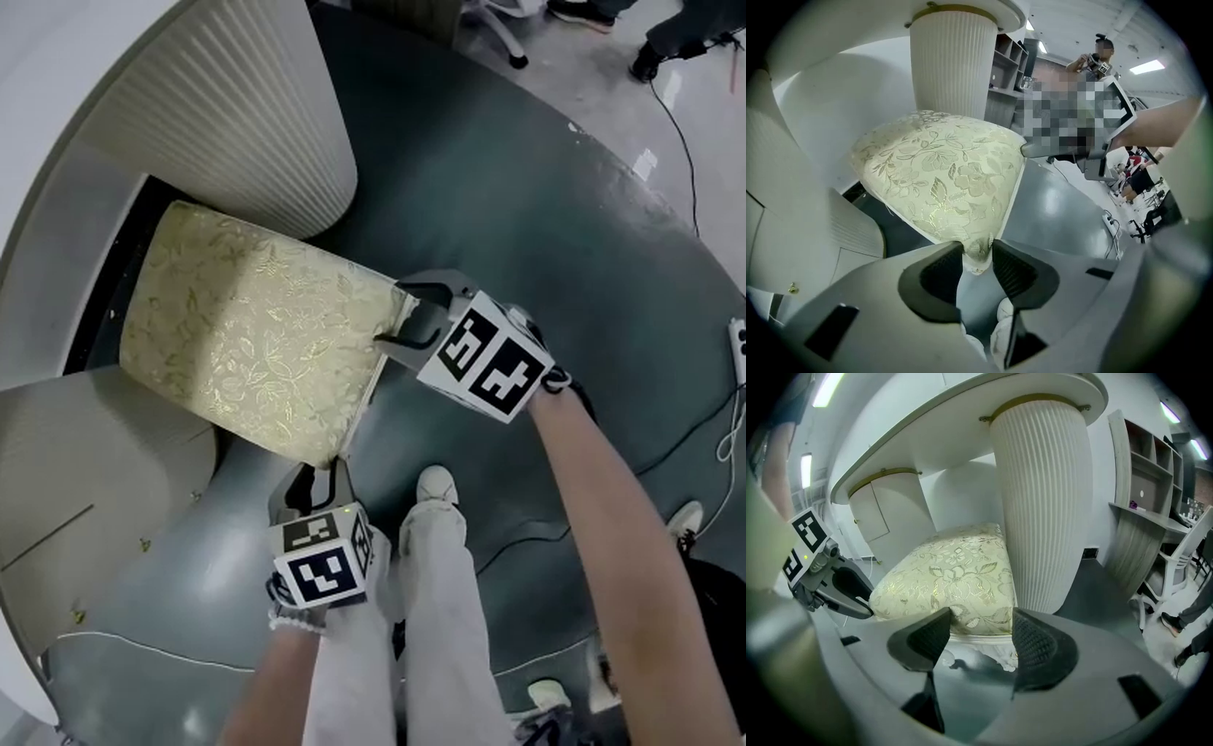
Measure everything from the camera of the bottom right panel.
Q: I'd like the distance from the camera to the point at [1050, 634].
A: 0.044 meters
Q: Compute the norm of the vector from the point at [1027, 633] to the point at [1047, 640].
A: 0.018 meters
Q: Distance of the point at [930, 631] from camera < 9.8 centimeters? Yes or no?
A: yes
